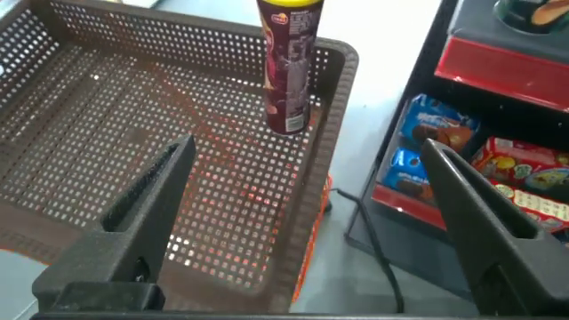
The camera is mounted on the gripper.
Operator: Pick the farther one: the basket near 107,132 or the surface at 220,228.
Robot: The basket near 107,132 sits farther back.
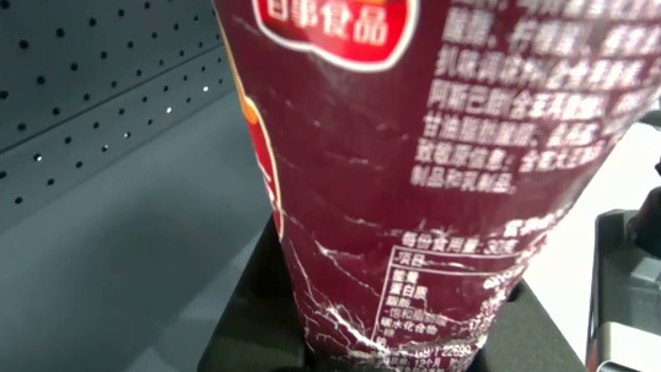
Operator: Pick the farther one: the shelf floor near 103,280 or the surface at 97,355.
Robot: The shelf floor near 103,280 sits farther back.
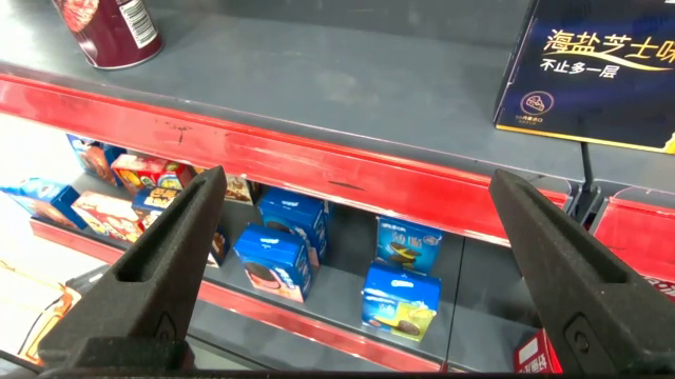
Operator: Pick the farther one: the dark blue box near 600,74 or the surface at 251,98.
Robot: The surface at 251,98 sits farther back.
